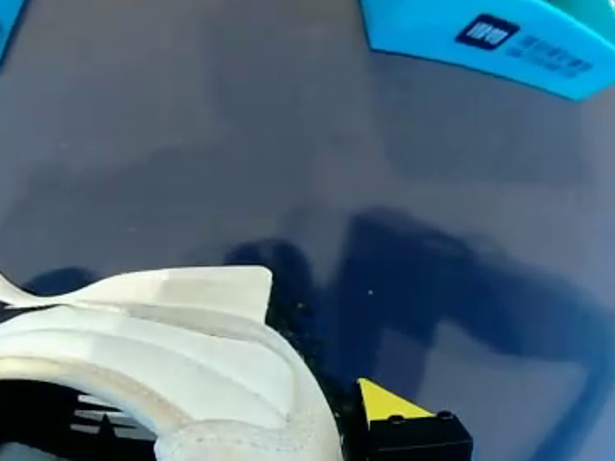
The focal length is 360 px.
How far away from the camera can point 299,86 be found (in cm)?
31.0

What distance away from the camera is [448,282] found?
316 mm

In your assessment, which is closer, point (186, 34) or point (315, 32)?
point (186, 34)

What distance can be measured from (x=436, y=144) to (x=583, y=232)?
26.2cm

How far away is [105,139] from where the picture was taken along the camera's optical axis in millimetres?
265

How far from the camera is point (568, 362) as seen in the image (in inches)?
13.55

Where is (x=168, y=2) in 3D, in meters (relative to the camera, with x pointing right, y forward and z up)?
(-0.147, 0.294, 0.238)

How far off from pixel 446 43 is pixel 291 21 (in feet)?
0.53

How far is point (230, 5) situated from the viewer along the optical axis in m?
0.31

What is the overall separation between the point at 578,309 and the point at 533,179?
0.606 feet

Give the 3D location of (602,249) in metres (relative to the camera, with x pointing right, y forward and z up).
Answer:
(0.425, 0.385, -0.020)

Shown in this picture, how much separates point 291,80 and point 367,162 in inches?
4.12

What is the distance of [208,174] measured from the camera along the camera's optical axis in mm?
282

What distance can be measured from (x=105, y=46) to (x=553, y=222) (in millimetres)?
534

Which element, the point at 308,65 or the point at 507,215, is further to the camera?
the point at 507,215

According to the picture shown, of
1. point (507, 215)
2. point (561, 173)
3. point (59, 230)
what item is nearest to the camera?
point (59, 230)

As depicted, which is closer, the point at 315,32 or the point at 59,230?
the point at 59,230

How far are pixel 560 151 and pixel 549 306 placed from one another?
0.691 feet

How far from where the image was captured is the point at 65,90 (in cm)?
26.1

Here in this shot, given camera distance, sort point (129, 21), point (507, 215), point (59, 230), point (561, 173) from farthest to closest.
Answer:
point (561, 173)
point (507, 215)
point (129, 21)
point (59, 230)

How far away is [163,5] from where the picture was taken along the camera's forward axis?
292mm

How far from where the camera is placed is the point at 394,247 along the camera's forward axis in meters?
0.31

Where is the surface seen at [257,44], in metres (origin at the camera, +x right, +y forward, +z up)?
(-0.050, 0.308, 0.179)
